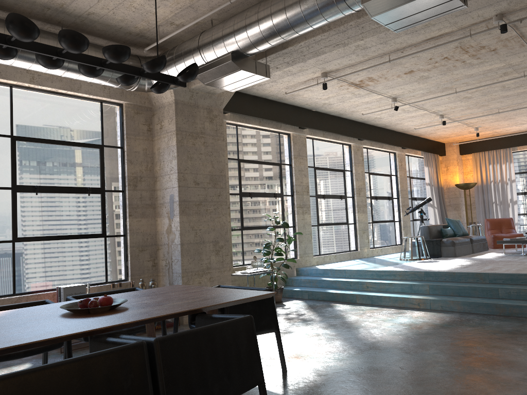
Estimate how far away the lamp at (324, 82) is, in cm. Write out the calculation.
Edge pixels: (324, 72), (324, 90)
Physical span: about 28.5 cm
Apparent span = 90 - 72 = 18 px
Focal length: about 460 px
Distance = focal length * physical span / apparent span = 460 * 28.5 / 18 = 728.3 cm
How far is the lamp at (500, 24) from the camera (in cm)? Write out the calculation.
Edge pixels: (495, 15), (505, 33)
Physical span: about 24.9 cm
Apparent span = sqrt((505 - 495)^2 + (33 - 15)^2) = 21 px
Distance = focal length * physical span / apparent span = 460 * 24.9 / 21 = 545.4 cm
